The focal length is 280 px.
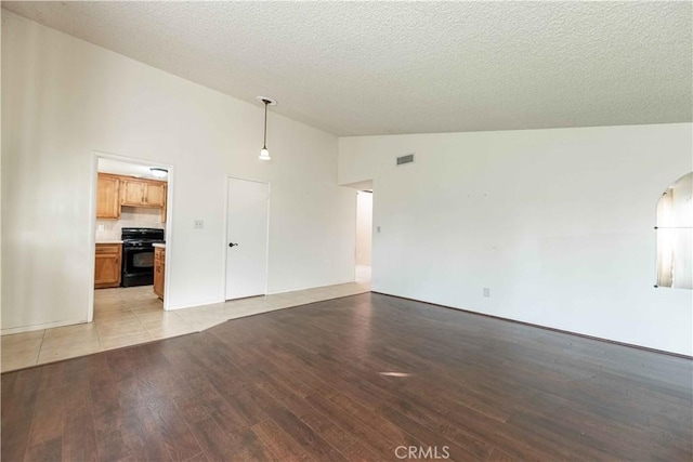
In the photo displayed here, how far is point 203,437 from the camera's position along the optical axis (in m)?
1.67

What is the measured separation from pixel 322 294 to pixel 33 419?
4007mm

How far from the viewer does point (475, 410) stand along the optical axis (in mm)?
1990

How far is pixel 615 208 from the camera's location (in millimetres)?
3441

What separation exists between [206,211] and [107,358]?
7.80 ft

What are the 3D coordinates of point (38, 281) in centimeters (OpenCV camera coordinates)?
(-351, 58, 321)

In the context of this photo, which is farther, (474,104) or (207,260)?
(207,260)

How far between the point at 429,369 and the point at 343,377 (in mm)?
800

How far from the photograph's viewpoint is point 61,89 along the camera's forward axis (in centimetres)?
329

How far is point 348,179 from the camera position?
21.0 feet

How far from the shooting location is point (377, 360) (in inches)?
107

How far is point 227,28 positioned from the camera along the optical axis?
2738 millimetres

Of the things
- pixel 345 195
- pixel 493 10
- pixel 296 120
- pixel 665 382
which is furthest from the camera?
pixel 345 195

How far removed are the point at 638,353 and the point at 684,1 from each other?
10.9 feet

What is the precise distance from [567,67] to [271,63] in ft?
9.78

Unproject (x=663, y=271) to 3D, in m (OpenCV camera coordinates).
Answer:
(3.62, 0.46, 3.22)

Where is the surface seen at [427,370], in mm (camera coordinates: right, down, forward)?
(732, 1268, 2559)

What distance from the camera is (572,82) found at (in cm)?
270

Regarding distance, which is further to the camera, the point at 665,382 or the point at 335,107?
the point at 335,107

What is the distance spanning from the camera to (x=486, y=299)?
4.40 metres

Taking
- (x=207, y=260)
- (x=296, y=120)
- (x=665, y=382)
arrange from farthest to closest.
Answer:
(x=296, y=120)
(x=207, y=260)
(x=665, y=382)

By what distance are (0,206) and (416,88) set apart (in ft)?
15.4

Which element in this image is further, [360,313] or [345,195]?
[345,195]
